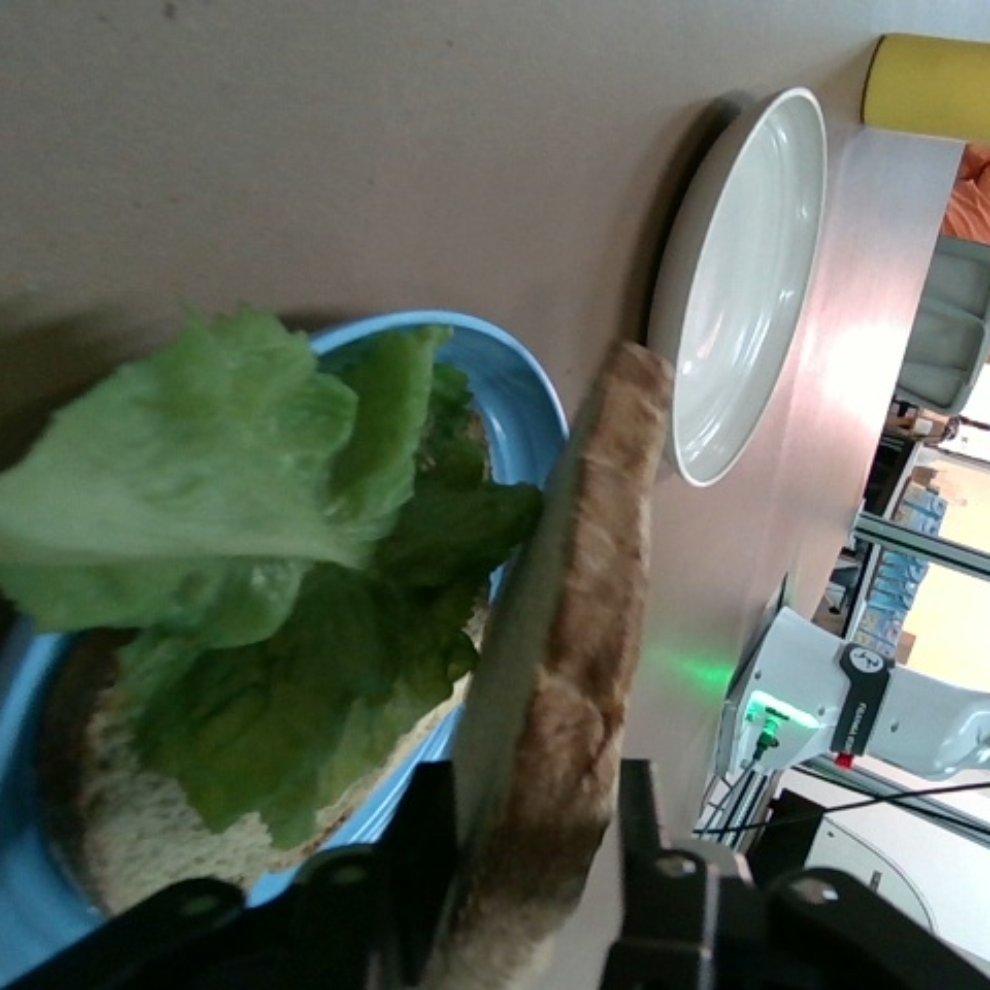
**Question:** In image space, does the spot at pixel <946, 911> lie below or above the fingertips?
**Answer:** The spot at pixel <946, 911> appears below the fingertips in the frame.

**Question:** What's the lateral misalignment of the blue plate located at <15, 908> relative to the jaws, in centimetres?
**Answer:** 10.0cm to the left or so.

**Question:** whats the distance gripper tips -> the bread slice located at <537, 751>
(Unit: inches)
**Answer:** The gap is 1.8in.

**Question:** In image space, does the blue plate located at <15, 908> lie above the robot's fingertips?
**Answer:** No.

